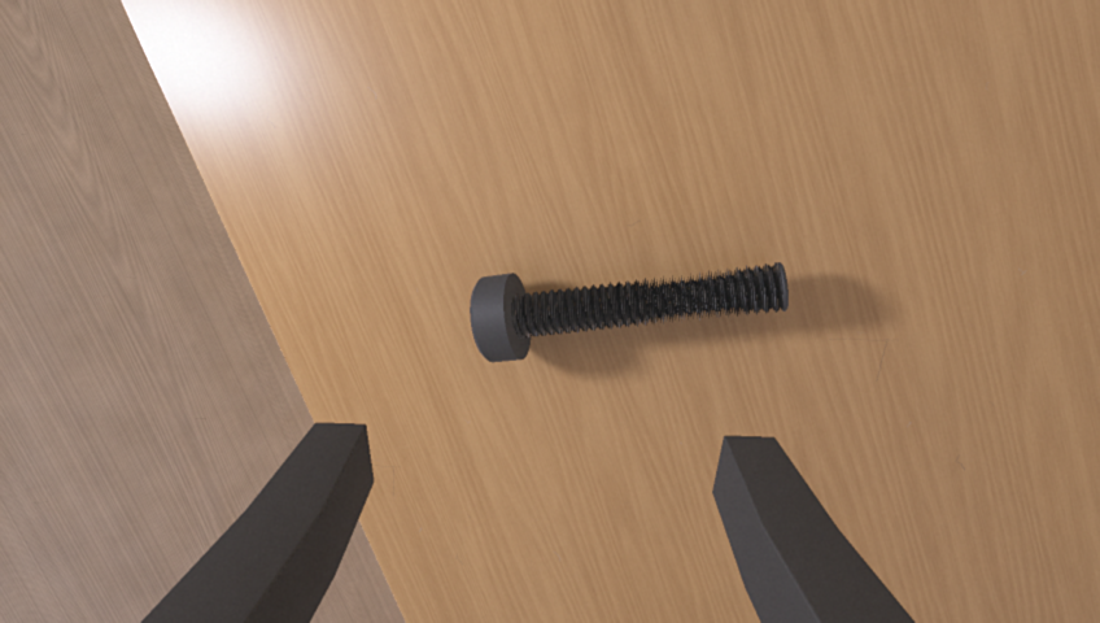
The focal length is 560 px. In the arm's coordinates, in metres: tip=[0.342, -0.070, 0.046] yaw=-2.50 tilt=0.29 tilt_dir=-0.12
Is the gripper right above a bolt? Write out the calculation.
Bolt: at (611, 305)
Going straight down, the gripper lands at: (618, 296)
Error right in the picture ≈ -0.002 m
Error up in the picture ≈ -0.003 m
Picture right, in the arm's axes = (cos(yaw), sin(yaw)) = (cos(-2.50), sin(-2.50)) = (-0.801, -0.598)
Picture up, in the arm's axes = (-sin(yaw), cos(yaw)) = (0.598, -0.801)
Move = error right × picture right + error up × picture up = -0.002 × (-0.801, -0.598) + (-0.003) × (0.598, -0.801) = (0.000, 0.004) m
Goal = tip + move = (0.342, -0.070) + (0.000, 0.004) = (0.342, -0.066) m
Distance to move = √(0.000² + 0.004²) = 0.004 m
Lined up (within 0.02 m)? 0.004 < 0.02, so yes
